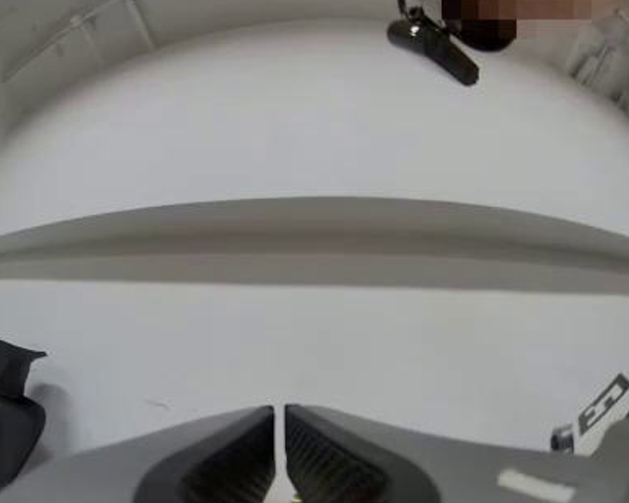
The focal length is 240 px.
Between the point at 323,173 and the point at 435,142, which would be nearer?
the point at 323,173

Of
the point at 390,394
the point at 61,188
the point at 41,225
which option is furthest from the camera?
the point at 61,188

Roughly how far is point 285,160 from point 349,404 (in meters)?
0.60

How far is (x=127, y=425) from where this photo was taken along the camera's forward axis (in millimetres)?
414

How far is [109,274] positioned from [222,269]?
401mm

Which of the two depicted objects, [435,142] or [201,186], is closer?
[201,186]

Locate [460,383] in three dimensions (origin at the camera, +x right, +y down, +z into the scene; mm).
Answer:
(355, 294, 501)

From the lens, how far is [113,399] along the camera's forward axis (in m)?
0.44

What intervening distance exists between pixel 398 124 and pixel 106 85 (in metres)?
1.69

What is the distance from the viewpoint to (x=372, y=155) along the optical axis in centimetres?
61.4

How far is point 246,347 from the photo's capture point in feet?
1.75

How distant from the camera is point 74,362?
474mm

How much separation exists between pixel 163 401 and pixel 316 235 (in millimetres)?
592

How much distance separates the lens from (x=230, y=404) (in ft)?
1.53

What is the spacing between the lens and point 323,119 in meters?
0.69

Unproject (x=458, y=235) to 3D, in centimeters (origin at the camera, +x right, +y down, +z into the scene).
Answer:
(40.3, -5.2, 66.4)

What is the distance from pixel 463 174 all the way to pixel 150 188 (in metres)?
0.82

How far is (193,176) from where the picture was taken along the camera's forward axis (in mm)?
587

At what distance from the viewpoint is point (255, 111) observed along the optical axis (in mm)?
727

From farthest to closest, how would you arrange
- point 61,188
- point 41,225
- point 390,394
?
1. point 61,188
2. point 41,225
3. point 390,394

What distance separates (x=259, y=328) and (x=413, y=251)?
1.470ft

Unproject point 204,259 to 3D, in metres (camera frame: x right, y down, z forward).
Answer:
(-0.305, 0.018, 0.640)

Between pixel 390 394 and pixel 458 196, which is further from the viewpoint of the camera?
pixel 458 196
